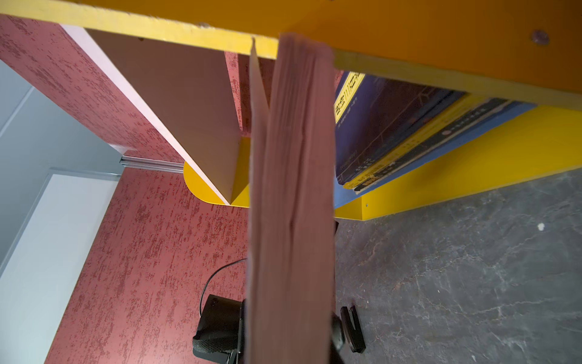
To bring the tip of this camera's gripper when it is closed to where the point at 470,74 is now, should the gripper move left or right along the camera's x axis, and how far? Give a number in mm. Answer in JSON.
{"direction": "right", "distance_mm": 100}

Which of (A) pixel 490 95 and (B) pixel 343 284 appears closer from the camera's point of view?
(A) pixel 490 95

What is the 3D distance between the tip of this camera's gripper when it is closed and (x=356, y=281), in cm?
60.9

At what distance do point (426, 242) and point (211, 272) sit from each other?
2.393ft

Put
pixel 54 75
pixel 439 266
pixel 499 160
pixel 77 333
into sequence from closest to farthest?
pixel 499 160, pixel 439 266, pixel 54 75, pixel 77 333

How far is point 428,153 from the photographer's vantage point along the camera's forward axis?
196 mm

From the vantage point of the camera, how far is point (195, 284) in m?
0.77

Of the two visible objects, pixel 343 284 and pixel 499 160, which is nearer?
pixel 499 160

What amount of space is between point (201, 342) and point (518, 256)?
0.39 m

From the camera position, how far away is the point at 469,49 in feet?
0.37

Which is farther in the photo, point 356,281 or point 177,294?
point 177,294

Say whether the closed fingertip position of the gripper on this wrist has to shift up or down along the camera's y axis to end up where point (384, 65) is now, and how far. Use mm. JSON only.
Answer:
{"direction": "up", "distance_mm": 106}

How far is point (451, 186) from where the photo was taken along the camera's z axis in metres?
0.32

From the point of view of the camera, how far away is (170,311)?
0.73 metres

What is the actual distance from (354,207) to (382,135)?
1.405ft

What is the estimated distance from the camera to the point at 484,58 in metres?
0.11

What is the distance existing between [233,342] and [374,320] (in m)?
0.55

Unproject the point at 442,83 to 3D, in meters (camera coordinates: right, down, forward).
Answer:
(0.089, -0.050, 0.116)

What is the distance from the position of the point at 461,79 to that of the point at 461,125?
5.7 cm

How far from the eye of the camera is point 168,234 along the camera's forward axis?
81.9cm

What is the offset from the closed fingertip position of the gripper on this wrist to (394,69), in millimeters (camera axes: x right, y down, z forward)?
(59, -105, 17)

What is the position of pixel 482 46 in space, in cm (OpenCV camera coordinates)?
(11.1, -7.0, 11.6)

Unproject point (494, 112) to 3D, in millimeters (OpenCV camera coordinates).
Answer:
(141, -41, 138)

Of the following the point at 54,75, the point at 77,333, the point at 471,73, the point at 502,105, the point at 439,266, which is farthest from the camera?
the point at 77,333

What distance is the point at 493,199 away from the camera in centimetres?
26.6

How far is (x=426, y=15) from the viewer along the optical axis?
0.384 feet

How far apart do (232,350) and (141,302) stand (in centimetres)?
89.1
